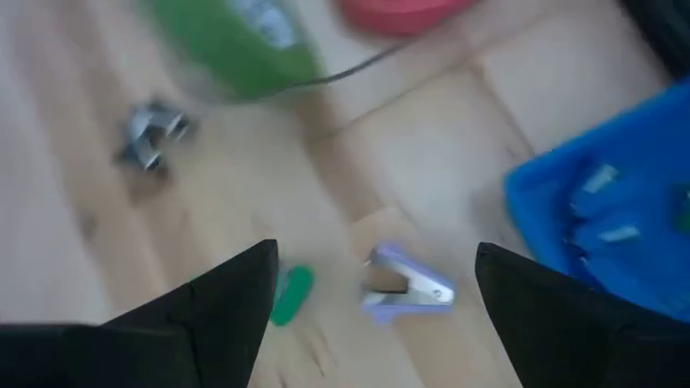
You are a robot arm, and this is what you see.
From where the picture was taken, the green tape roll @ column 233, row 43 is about 14.7 centimetres away.
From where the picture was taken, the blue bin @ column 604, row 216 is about 19.5 centimetres away.
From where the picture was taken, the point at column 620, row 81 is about 21.8 centimetres away.
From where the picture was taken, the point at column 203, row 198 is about 24.6 centimetres away.
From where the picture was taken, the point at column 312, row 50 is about 24.7 centimetres away.
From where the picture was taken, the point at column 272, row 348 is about 22.8 centimetres away.
